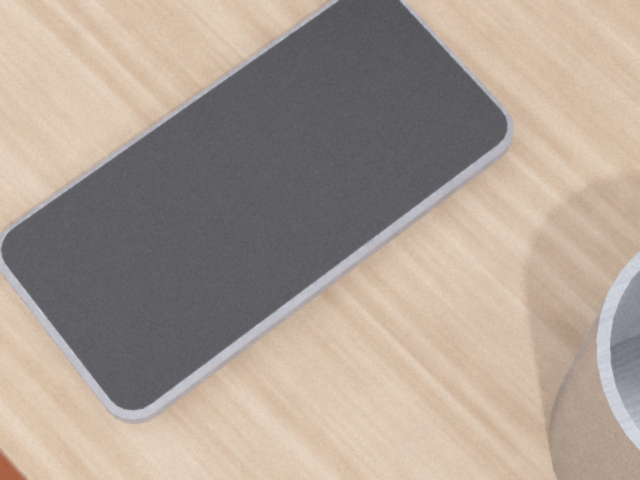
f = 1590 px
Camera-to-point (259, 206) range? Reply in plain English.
It's roughly 449 millimetres from the lens.
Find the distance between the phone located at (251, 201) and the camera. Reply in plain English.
Close to 450 millimetres.
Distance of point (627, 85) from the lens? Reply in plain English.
About 473 millimetres.
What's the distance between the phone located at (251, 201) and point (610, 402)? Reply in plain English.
135 millimetres or so.
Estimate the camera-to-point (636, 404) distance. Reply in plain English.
Roughly 433 millimetres.
